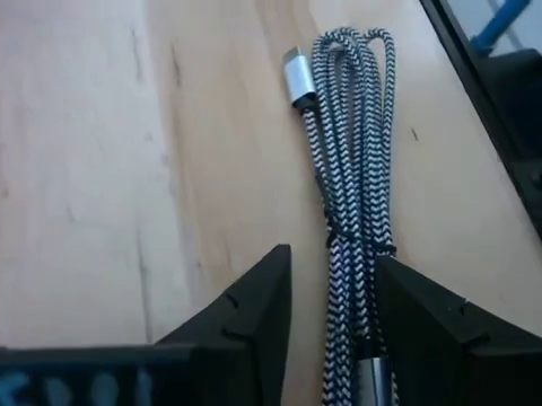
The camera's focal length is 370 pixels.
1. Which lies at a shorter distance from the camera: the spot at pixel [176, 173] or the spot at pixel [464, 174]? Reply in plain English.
Between the spot at pixel [176, 173] and the spot at pixel [464, 174], the one more in the foreground is the spot at pixel [176, 173].
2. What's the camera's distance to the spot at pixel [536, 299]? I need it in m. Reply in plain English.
The spot at pixel [536, 299] is at a depth of 0.129 m.
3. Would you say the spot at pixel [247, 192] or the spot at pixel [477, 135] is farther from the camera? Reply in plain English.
As for the spot at pixel [247, 192] and the spot at pixel [477, 135], the farther away is the spot at pixel [477, 135].
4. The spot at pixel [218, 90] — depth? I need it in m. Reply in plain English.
The z-distance from the camera to the spot at pixel [218, 90] is 0.131 m.
